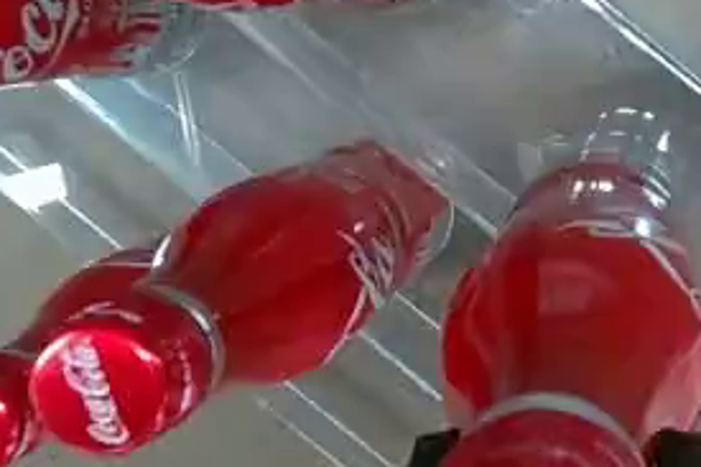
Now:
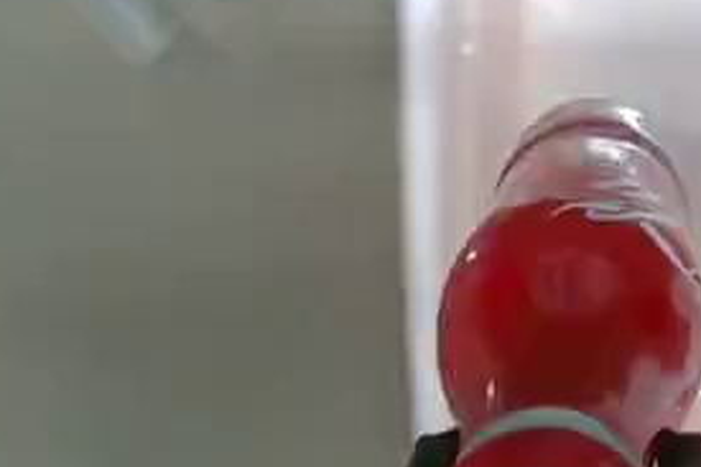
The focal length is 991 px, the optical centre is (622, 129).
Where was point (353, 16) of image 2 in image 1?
hidden
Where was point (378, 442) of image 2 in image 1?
out of view
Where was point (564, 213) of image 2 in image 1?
moved
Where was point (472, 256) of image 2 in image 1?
moved
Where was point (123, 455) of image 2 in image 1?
out of view
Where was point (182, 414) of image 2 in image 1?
out of view
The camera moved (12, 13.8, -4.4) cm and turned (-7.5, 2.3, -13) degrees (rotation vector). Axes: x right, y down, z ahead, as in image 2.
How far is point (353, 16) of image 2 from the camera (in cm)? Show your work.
Same point in image 1: hidden, so can't triangulate
Estimated depth ~ 51.3 cm
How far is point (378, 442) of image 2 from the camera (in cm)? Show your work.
Same point in image 1: out of view, so can't triangulate
Estimated depth ~ 56.8 cm
